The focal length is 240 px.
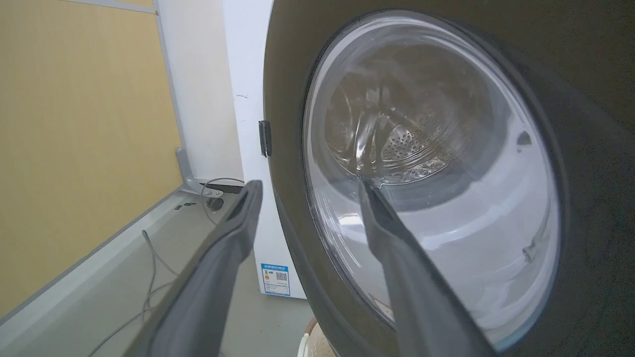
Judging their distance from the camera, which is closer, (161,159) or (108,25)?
(108,25)

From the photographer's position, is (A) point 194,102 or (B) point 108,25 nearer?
(B) point 108,25

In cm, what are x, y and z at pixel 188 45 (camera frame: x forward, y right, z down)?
(89.6, -47.0, -47.9)

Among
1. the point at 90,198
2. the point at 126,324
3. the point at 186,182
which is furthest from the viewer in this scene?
the point at 186,182

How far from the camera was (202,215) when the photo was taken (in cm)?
101.1

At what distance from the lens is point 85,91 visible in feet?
2.183

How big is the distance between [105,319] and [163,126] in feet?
2.189

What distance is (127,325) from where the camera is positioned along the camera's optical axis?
1.935 ft

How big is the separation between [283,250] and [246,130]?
28.4cm

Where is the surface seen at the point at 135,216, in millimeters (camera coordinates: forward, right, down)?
(866, -645, 161)

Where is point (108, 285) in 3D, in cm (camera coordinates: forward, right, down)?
(69.9, -61.2, 33.9)

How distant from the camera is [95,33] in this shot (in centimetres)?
67.1

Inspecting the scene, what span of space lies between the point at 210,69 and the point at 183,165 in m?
0.433

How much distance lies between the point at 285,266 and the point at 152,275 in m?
0.471

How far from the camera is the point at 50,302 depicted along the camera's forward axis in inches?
24.53

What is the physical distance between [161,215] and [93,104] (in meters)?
0.485

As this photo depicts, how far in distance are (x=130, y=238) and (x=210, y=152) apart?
442 mm

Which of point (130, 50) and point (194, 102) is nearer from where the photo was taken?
point (130, 50)

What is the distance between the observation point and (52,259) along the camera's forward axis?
616 millimetres

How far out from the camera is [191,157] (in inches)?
43.41

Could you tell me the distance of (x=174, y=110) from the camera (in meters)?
0.996

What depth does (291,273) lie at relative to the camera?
1.904 ft

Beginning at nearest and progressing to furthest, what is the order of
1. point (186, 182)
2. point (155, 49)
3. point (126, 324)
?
point (126, 324) → point (155, 49) → point (186, 182)
